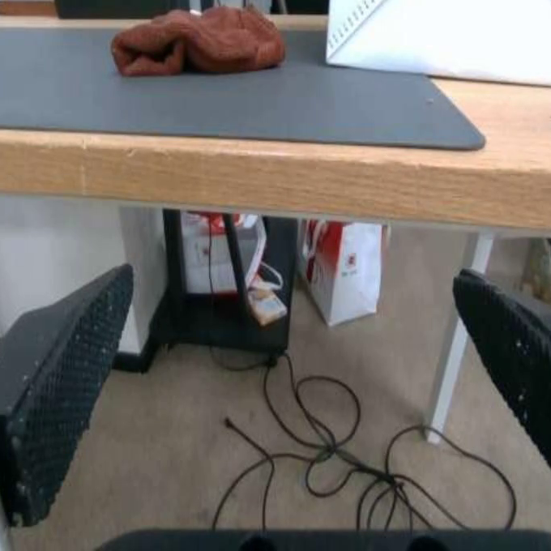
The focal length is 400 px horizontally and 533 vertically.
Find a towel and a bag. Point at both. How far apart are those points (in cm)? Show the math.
Towel: pixel (200, 40), depth ~ 29.4 cm
Bag: pixel (485, 23), depth ~ 28.6 cm
Offset in the image plane ~ 20.9 cm
Depth offset = 29.4 - 28.6 = 0.8 cm
Total distance = sqrt(offset in the image plane**2 + depth offset**2) = sqrt(20.9**2 + 0.8**2) = 20.9 cm
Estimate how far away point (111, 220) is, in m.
1.039
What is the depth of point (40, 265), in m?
1.118
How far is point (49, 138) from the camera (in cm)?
19.6
